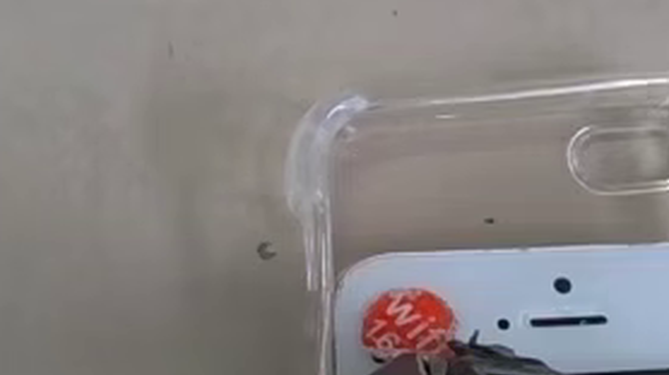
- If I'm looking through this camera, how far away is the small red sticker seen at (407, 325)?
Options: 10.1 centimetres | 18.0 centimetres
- 10.1 centimetres
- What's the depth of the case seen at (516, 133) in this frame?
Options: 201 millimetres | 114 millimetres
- 114 millimetres
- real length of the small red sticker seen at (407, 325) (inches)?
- 0.4 inches.
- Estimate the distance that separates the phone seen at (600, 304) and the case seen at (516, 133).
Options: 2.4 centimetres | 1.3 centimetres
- 2.4 centimetres
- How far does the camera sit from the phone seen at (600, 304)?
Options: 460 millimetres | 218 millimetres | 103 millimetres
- 103 millimetres
